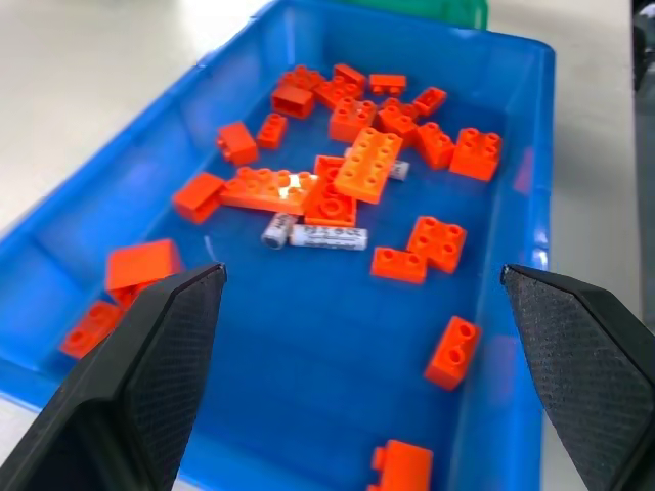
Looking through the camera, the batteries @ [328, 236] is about 9.5 in away.
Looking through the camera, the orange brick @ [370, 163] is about 10.5 in away.
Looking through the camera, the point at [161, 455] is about 2.5 in away.
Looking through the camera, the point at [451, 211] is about 10.6 in away.
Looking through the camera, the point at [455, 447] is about 7.1 in away.
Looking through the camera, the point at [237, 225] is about 10.2 in away.
